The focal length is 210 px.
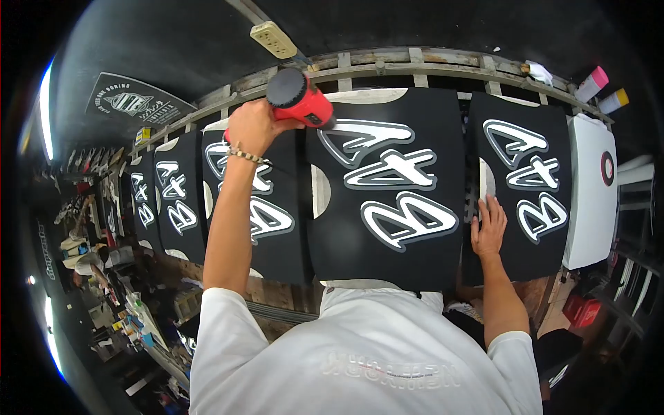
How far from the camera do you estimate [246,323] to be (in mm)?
264

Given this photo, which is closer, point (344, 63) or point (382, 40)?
point (382, 40)

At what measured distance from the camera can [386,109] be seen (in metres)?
0.51

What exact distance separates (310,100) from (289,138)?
273 mm

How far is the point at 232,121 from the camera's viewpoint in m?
0.31

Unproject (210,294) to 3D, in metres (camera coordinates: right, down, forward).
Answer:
(-0.205, 0.133, 0.259)

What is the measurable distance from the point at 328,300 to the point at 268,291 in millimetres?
1173

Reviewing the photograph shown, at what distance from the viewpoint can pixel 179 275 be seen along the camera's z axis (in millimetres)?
2004

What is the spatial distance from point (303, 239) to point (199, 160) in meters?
0.51

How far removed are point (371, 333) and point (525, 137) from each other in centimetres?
64.6

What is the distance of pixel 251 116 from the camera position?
297 mm

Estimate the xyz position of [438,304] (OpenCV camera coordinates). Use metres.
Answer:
(0.271, 0.276, 0.523)

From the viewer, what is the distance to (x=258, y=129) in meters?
0.30

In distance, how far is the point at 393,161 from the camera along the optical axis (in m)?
0.52

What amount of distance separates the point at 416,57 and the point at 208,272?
28.42 inches

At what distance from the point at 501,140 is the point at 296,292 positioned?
5.077 feet

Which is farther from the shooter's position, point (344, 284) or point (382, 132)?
point (344, 284)

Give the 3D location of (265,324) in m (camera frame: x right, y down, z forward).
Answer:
(-0.707, 1.053, 1.633)

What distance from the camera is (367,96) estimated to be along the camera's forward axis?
0.51 m

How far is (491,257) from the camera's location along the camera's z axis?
427 millimetres
